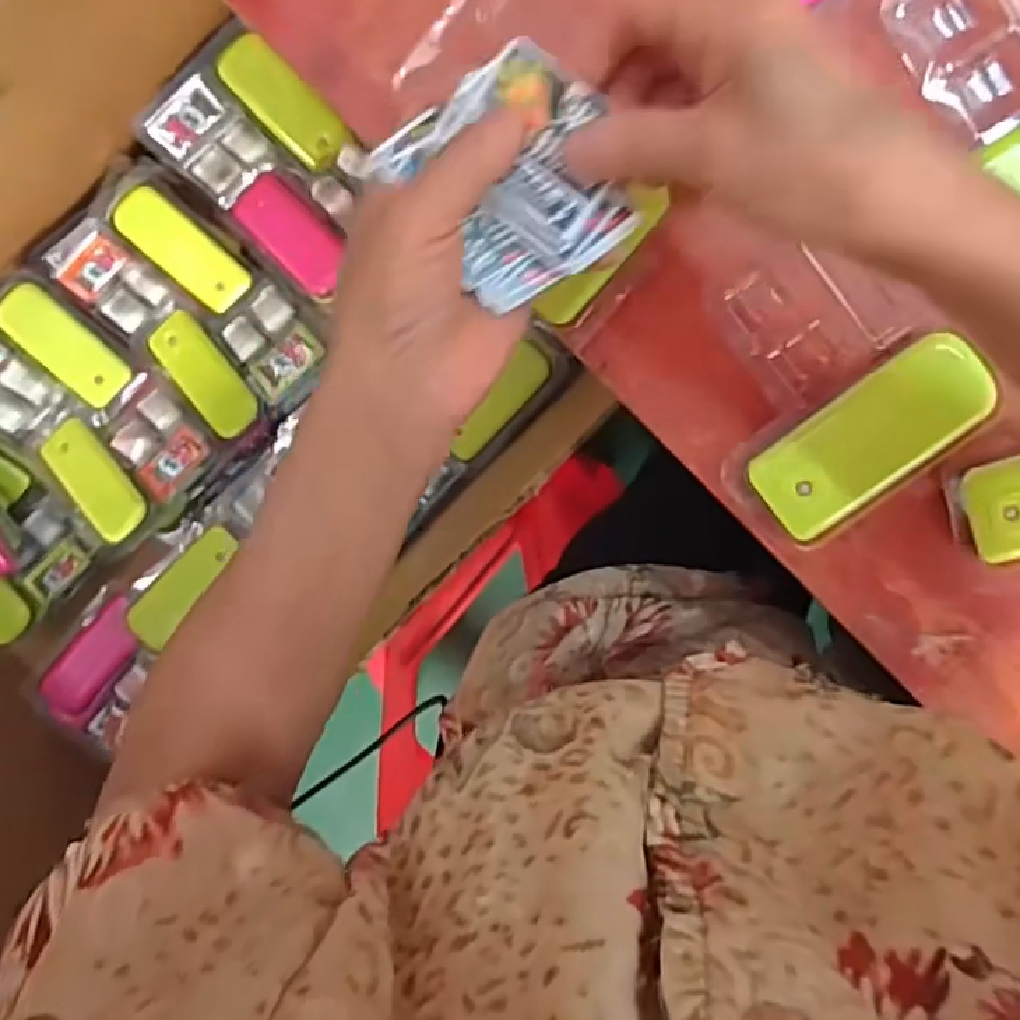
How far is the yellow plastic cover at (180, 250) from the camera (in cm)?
60.6
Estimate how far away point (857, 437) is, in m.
0.339
